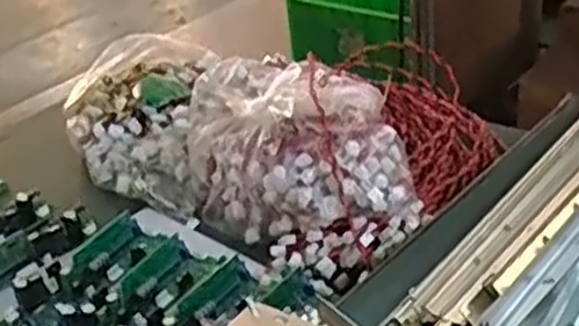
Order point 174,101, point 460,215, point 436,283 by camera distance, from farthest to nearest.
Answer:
1. point 174,101
2. point 460,215
3. point 436,283

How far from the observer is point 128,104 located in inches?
40.09

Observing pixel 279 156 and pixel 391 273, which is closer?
pixel 391 273

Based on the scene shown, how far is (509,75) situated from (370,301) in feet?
6.449

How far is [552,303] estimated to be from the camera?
1.436 ft

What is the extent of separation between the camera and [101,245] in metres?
0.813

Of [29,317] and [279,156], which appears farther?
[279,156]

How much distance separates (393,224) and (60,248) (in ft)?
1.166

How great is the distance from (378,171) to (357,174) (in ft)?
0.090

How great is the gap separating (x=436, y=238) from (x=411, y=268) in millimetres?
51

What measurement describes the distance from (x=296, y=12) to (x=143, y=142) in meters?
1.462

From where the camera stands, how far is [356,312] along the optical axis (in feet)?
2.134

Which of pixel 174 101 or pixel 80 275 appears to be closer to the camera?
pixel 80 275

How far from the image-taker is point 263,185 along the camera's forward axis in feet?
2.779

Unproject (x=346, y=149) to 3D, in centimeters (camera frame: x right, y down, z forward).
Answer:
(5.5, -1.3, 81.2)

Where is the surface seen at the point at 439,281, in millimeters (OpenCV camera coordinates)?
(112, 89, 632)

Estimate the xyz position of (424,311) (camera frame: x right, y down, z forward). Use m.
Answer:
(0.097, 0.107, 0.605)

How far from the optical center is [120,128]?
98.1 centimetres

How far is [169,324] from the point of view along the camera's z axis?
2.316ft

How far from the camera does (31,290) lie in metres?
0.775

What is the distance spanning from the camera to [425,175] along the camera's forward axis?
33.64 inches

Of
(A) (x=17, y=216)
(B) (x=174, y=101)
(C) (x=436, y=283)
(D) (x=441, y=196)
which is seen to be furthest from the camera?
(B) (x=174, y=101)

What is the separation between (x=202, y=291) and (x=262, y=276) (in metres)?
0.063
